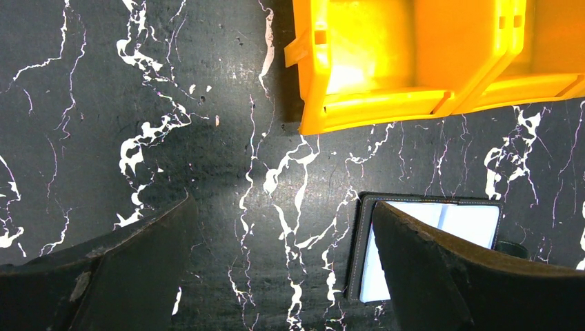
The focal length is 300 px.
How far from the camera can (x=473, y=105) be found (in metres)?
0.219

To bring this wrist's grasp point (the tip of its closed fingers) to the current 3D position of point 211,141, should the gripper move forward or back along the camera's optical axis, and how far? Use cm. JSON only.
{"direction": "forward", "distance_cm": 7.7}

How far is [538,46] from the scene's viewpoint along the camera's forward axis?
26.0cm

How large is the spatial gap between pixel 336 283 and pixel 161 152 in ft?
0.625

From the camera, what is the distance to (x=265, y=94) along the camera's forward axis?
228mm

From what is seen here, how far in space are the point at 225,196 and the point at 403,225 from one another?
0.157 metres

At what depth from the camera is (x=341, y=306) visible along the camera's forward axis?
28.1cm

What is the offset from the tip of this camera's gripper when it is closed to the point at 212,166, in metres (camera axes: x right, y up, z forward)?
(-0.055, 0.019, 0.081)

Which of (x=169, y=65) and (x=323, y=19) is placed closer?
(x=323, y=19)

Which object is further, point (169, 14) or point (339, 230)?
point (339, 230)

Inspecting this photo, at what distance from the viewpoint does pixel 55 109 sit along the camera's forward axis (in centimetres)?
20.0

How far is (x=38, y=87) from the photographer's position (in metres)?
0.196

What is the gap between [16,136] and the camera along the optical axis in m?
0.199

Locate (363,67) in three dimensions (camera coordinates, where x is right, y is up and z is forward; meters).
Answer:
(0.061, 0.081, 0.237)

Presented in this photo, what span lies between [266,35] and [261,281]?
20.1 centimetres

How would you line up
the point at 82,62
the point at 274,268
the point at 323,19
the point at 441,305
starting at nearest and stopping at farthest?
the point at 441,305, the point at 323,19, the point at 82,62, the point at 274,268

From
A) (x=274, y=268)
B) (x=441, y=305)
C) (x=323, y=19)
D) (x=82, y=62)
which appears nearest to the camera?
(x=441, y=305)

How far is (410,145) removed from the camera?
0.865 feet

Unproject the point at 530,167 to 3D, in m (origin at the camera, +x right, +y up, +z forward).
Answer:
(0.246, 0.001, 0.298)

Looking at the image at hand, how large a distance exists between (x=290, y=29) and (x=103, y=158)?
167 millimetres

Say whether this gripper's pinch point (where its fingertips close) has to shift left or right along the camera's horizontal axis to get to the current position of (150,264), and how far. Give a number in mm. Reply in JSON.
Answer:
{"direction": "left", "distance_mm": 44}

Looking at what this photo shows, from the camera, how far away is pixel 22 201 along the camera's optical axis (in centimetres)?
20.7

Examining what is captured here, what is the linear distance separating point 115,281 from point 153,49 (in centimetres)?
17.6

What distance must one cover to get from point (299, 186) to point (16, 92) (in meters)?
0.207

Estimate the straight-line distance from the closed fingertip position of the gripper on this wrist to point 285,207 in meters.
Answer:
0.101

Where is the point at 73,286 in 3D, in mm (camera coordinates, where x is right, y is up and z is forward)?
(-47, -26, 64)
